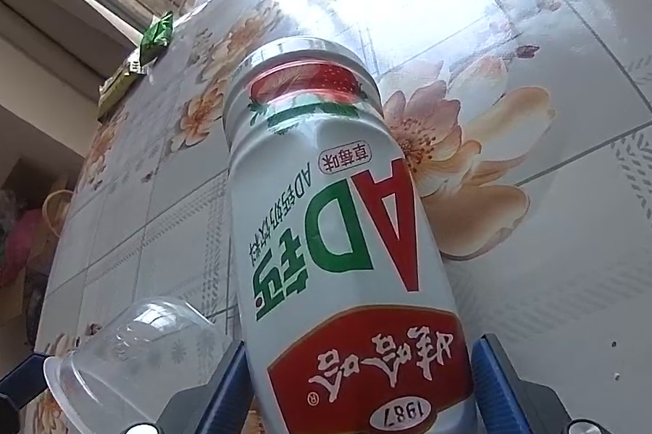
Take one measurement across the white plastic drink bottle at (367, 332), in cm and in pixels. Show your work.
Actual size: about 5.3 cm
Edges: (247, 357), (457, 315)
Apparent size = sqrt((457 - 247)^2 + (357 - 315)^2) = 214 px
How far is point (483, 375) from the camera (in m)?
0.100
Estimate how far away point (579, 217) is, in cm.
13.0
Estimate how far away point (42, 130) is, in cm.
102.2
